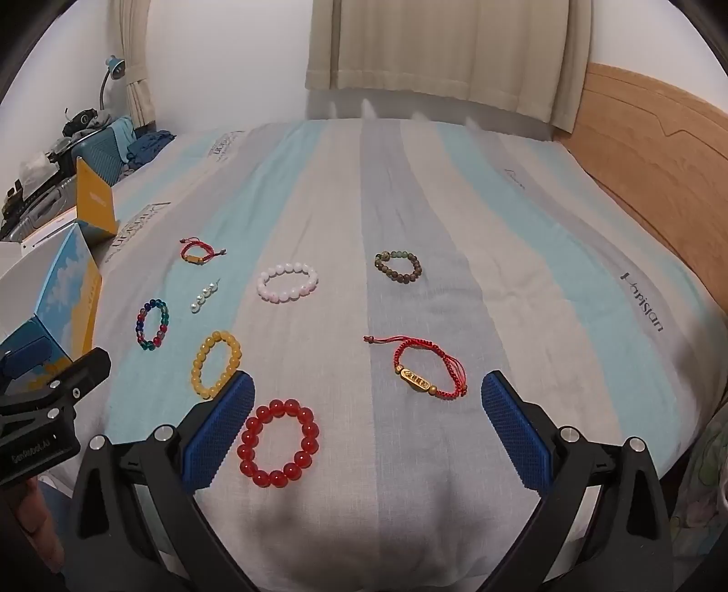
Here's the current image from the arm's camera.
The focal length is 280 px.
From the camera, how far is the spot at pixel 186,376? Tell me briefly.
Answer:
Close to 23.2 centimetres.
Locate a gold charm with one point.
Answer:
415,379
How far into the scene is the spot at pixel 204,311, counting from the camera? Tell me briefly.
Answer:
Somewhere near 29.1 centimetres.
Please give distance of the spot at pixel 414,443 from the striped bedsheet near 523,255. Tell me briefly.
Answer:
The distance is about 34.9 centimetres.
